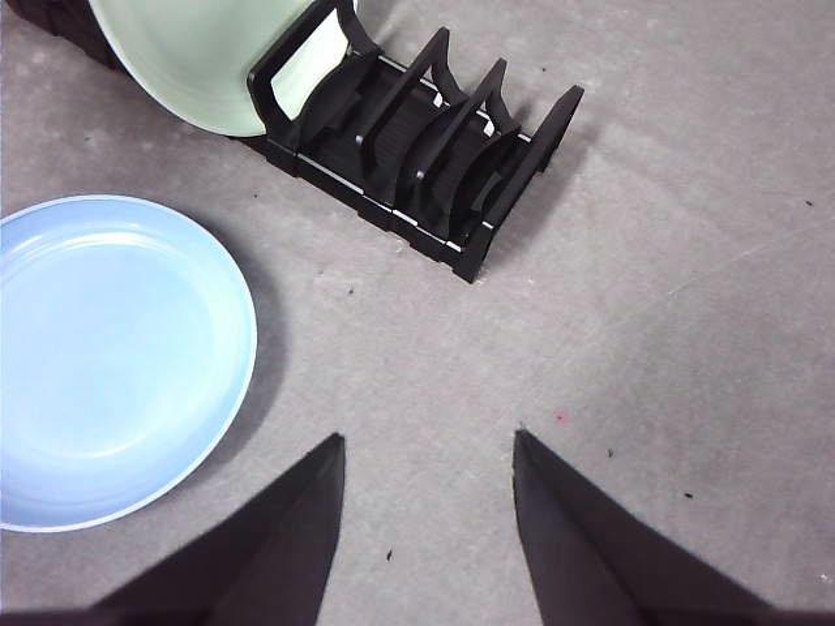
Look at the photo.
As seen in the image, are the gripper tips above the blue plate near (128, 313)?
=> no
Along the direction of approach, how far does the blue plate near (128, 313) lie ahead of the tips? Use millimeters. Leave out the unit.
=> 241
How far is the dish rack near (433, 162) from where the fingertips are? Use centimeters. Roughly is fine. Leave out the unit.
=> 26
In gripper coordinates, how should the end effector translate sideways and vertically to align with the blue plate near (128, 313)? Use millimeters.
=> 188 left, 63 down
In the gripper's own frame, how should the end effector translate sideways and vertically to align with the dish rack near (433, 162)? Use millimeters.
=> 3 right, 28 up
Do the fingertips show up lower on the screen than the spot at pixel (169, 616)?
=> no
